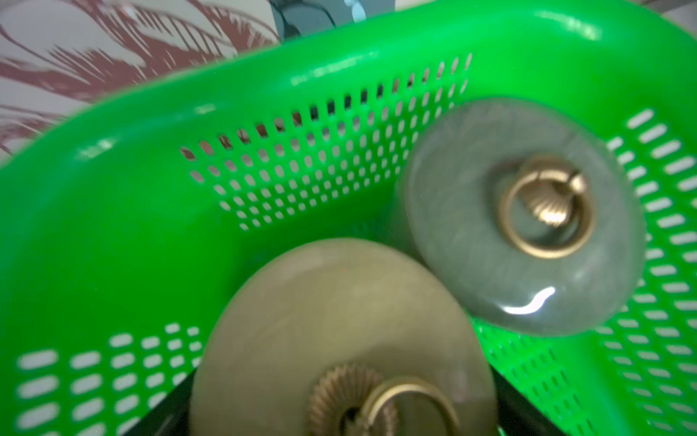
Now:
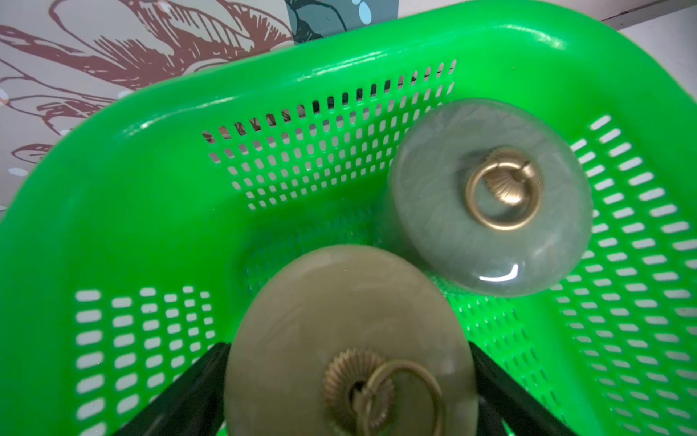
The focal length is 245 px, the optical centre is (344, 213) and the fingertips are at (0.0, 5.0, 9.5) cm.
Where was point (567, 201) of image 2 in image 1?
[618, 219]
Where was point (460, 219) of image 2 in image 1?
[491, 242]
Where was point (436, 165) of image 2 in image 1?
[458, 176]
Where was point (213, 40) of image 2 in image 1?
[190, 49]
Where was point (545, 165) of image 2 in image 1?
[592, 174]
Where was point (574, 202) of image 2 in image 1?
[625, 221]
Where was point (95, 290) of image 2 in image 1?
[48, 350]
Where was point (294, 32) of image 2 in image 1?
[281, 37]
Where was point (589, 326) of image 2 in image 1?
[640, 363]
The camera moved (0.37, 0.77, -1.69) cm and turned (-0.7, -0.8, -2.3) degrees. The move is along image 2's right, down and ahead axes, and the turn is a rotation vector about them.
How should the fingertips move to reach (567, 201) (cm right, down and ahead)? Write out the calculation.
Same point in image 1: (618, 219)
Lens distortion: small
With the camera's turn undone = (618, 219) rotated by (0.7, 0.8, 2.3) degrees = (625, 227)
Parallax in x = 625 - 567 = 58 px
Pixels from centre = 625 - 344 = 281 px
Depth = (focal length * move right - pixels from centre * move ahead) / parallax = (245 * 0.37 - 281 * (-1.69)) / 58 = (90.65 - (-474.89)) / 58 = 565.54 / 58 = 9.8 cm
Right of the camera = (x - centre x) * depth / focal length = (567 - 344) * 9.8 / 245 = 8.9 cm
Down from the camera = (y - centre y) * depth / focal length = (201 - 213) * 9.8 / 245 = -0.5 cm
Offset = (right, down, depth) - fingertips = (8.9, -0.5, 9.8) - (0.0, 5.0, 9.5) = (8.9, -5.5, 0.3) cm
Would the fingertips close on that exact spot? no
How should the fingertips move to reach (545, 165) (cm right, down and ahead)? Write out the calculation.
Same point in image 1: (592, 174)
Lens distortion: small
With the camera's turn undone = (592, 174) rotated by (0.7, 0.8, 2.3) degrees = (601, 181)
Parallax in x = 601 - 545 = 56 px
Pixels from centre = 601 - 344 = 257 px
Depth = (focal length * move right - pixels from centre * move ahead) / parallax = (245 * 0.37 - 257 * (-1.69)) / 56 = (90.65 - (-434.33)) / 56 = 524.98 / 56 = 9.4 cm
Right of the camera = (x - centre x) * depth / focal length = (545 - 344) * 9.4 / 245 = 7.7 cm
Down from the camera = (y - centre y) * depth / focal length = (165 - 213) * 9.4 / 245 = -1.8 cm
Offset = (right, down, depth) - fingertips = (7.7, -1.8, 9.4) - (0.0, 5.0, 9.5) = (7.7, -6.8, -0.1) cm
Would the fingertips close on that exact spot? no
